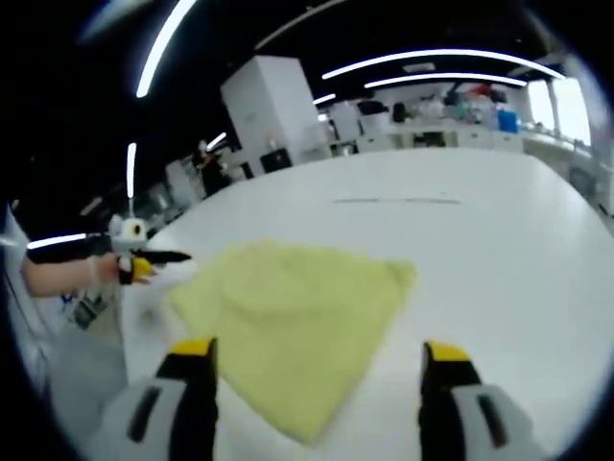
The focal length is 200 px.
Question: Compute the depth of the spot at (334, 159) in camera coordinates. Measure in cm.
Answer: Roughly 105 centimetres.

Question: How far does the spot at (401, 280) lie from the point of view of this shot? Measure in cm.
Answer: Roughly 21 centimetres.

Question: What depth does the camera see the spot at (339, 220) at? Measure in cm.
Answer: Roughly 38 centimetres.

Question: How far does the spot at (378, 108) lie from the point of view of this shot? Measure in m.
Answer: Roughly 3.29 metres.

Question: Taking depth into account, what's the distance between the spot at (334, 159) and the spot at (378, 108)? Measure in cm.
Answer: Roughly 350 centimetres.

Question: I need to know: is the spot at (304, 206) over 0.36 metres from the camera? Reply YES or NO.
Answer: YES.

